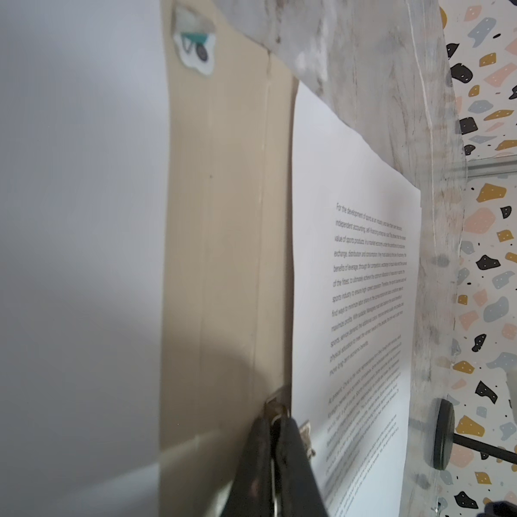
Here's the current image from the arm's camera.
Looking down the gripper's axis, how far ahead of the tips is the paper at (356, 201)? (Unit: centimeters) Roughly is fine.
9 centimetres.

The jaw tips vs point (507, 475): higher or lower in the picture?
Higher.

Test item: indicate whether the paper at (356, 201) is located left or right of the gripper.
Right.

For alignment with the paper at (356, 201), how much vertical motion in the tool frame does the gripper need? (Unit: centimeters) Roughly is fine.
Up 5 centimetres.

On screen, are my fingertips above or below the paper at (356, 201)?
Below.

